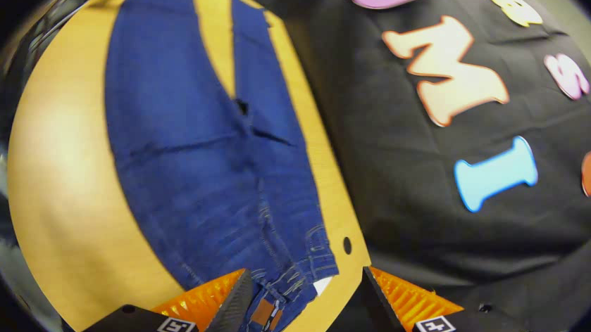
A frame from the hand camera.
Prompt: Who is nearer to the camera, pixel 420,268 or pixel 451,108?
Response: Pixel 451,108.

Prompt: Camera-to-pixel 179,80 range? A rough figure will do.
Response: Approx. 0.30 m.

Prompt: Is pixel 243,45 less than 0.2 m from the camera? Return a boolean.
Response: False

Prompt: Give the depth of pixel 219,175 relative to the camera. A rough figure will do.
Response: Approx. 0.31 m.

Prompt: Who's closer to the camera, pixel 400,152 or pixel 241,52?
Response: Pixel 241,52.

